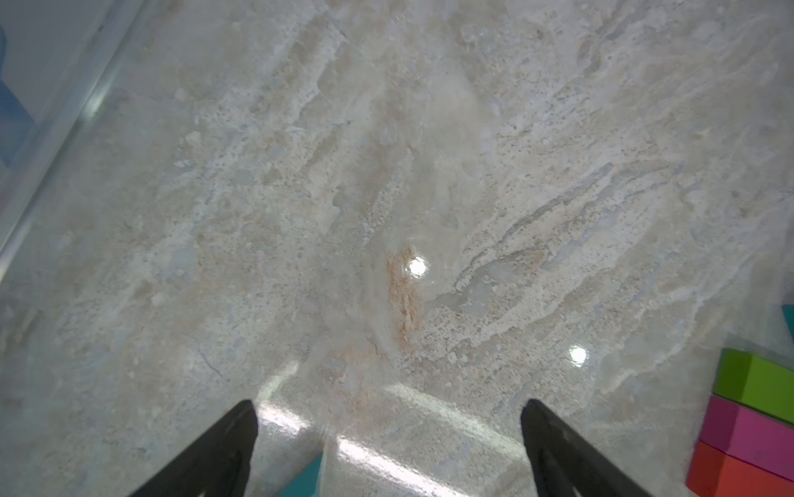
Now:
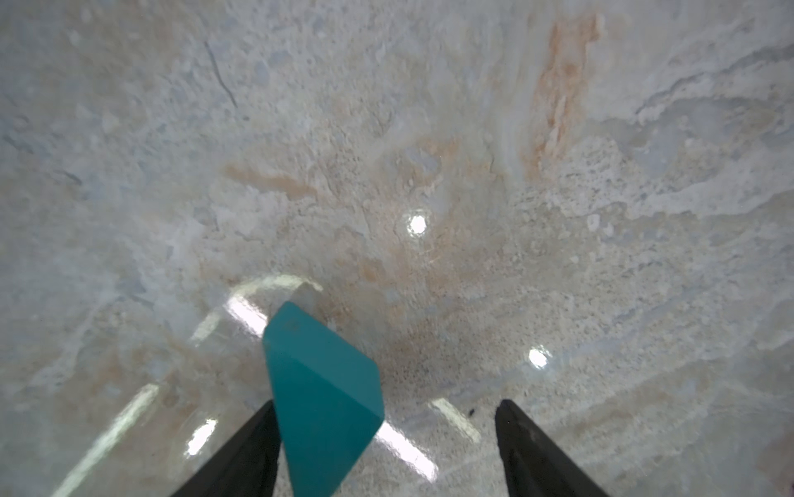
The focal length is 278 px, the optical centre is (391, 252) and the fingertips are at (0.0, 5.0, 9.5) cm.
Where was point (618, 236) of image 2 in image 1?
[472, 360]
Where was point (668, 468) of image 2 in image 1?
out of view
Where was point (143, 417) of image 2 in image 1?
out of view
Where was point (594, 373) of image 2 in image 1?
[491, 452]
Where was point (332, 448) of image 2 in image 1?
out of view
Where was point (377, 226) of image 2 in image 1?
[318, 411]
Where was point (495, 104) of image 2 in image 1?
[367, 316]
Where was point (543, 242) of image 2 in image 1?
[424, 381]
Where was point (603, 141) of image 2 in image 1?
[440, 309]
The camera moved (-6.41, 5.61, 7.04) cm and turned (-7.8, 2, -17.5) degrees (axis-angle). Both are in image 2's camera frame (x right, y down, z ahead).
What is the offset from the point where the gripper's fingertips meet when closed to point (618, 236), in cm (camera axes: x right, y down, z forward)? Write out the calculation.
Same point in image 1: (472, 360)
Lens distortion: small
Corrected for the turn = (472, 360) rotated by (7.8, -2, 17.5) degrees = (430, 335)
Parallax in x = 430 - 618 = -188 px
Pixels from centre = 430 - 391 = 39 px
Depth = (focal length * move right - pixels from centre * move ahead) / parallax = (278 * (-6.41) - 39 * 7.04) / (-188) = (-1781.98 - 274.56) / (-188) = -2056.54 / (-188) = 10.9 cm
Right of the camera = (x - centre x) * depth / focal length = (618 - 391) * 10.9 / 278 = 8.9 cm
Down from the camera = (y - centre y) * depth / focal length = (236 - 252) * 10.9 / 278 = -0.6 cm
Offset = (right, down, depth) - fingertips = (8.9, -0.6, 10.9) - (0.0, 5.0, 9.5) = (8.9, -5.6, 1.4) cm
Is that point where the fingertips would close? no
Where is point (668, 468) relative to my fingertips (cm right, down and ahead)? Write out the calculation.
Same point in image 1: out of view, so can't triangulate
Estimated depth ~ 12.8 cm
Right of the camera ~ 12.8 cm
Down from the camera ~ 9.3 cm
Offset = (right, down, depth) - fingertips = (12.8, 9.3, 12.8) - (0.0, 5.0, 9.5) = (12.8, 4.3, 3.3) cm
Is that point where the fingertips would close? no
